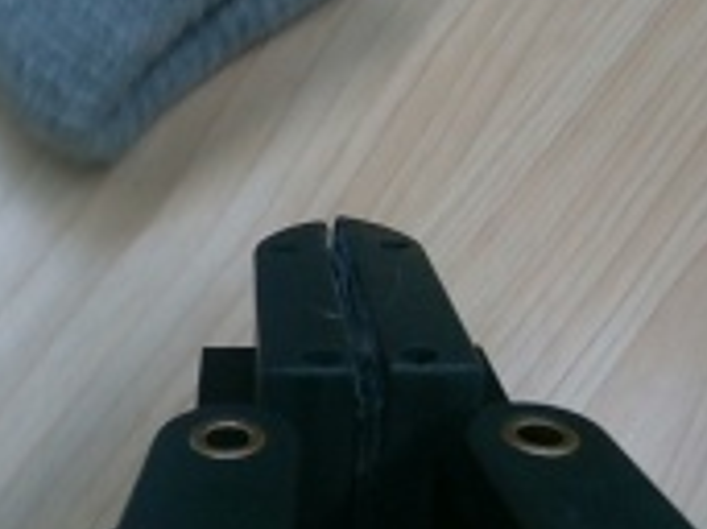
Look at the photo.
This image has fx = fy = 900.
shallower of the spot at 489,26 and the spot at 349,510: spot at 349,510
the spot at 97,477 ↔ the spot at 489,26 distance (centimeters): 11.9
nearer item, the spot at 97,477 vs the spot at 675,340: spot at 97,477
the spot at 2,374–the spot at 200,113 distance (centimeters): 6.0
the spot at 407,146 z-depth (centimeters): 17.0
